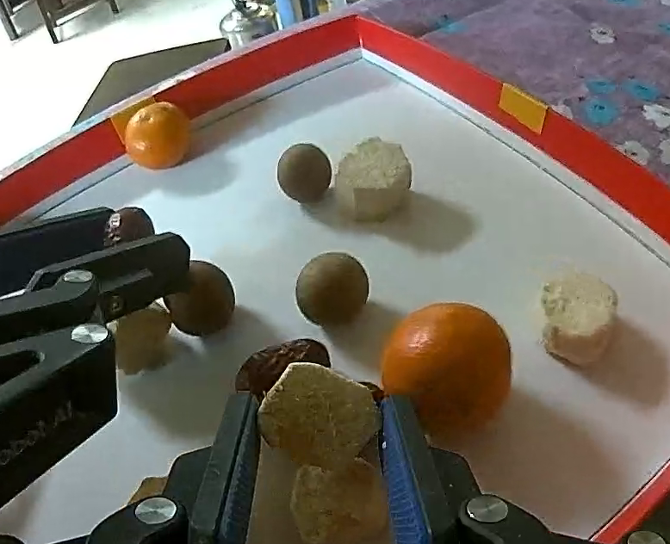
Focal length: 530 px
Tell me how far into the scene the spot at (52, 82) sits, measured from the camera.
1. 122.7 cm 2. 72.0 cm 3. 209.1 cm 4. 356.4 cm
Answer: 3. 209.1 cm
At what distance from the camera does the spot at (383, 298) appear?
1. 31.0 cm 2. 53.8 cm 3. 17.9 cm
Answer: 3. 17.9 cm
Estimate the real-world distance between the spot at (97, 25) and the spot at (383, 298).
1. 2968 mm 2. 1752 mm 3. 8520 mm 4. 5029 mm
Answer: 1. 2968 mm
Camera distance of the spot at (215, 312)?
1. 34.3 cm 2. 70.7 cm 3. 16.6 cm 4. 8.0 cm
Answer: 3. 16.6 cm
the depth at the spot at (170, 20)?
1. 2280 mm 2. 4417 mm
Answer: 1. 2280 mm
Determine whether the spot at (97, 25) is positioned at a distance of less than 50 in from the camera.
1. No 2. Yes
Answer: 1. No
